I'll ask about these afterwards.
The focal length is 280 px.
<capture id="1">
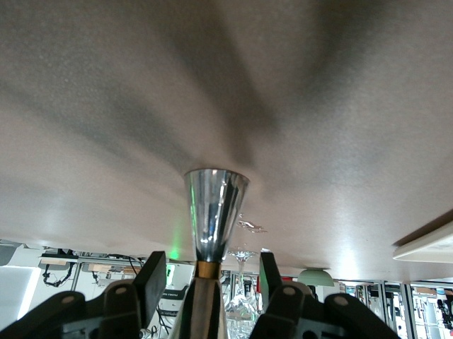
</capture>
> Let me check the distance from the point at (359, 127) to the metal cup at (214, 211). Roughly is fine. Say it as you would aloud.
nine centimetres
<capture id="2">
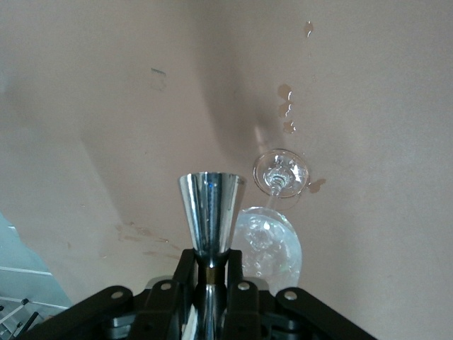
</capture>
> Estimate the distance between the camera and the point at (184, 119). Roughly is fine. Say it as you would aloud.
thirty-five centimetres
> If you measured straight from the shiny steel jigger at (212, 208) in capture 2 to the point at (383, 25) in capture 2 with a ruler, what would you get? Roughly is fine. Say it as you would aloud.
twenty-three centimetres
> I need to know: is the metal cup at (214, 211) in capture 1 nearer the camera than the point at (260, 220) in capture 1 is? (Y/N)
Y
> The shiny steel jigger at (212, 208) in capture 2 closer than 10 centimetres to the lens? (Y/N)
N
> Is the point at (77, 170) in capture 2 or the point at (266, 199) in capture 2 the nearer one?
the point at (266, 199) in capture 2
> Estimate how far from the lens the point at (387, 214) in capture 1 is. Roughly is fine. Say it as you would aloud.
twenty-one centimetres
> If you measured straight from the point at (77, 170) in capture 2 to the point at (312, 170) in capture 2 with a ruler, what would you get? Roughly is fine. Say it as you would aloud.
thirty-eight centimetres
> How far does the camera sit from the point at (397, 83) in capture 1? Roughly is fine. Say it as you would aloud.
eight centimetres
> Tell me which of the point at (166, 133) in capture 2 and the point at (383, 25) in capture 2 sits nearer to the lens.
the point at (383, 25) in capture 2
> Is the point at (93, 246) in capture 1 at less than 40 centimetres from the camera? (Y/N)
N
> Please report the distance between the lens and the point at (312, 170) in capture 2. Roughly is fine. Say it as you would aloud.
thirty-three centimetres
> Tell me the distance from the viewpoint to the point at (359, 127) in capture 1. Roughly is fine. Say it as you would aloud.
ten centimetres
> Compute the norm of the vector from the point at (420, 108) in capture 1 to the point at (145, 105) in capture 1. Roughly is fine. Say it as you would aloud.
nine centimetres
